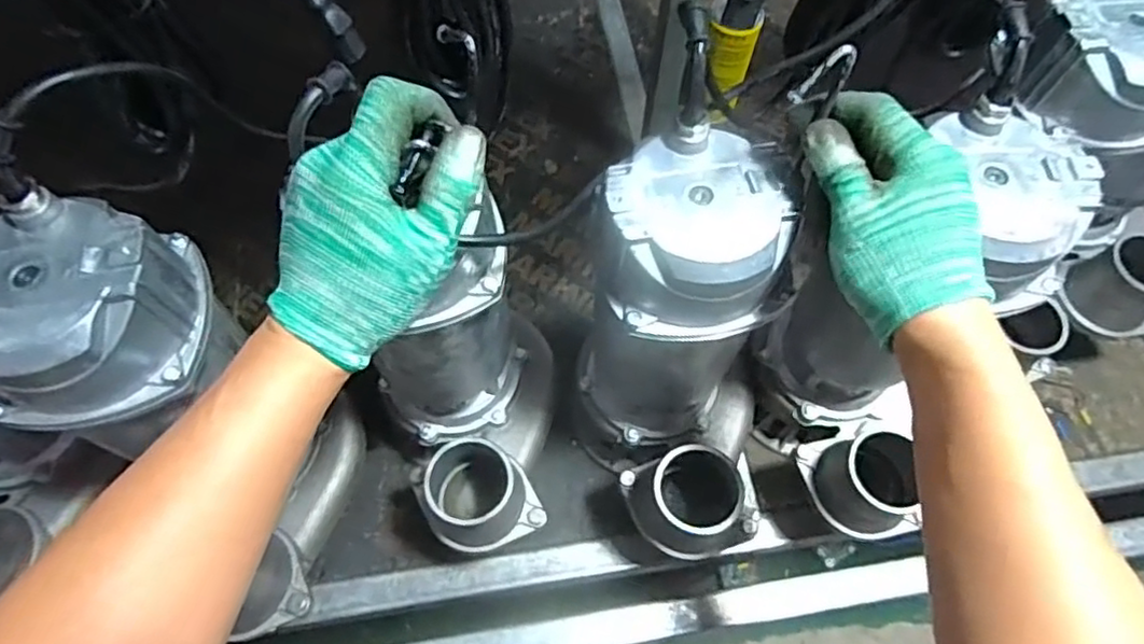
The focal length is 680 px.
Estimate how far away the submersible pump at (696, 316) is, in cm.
55.7
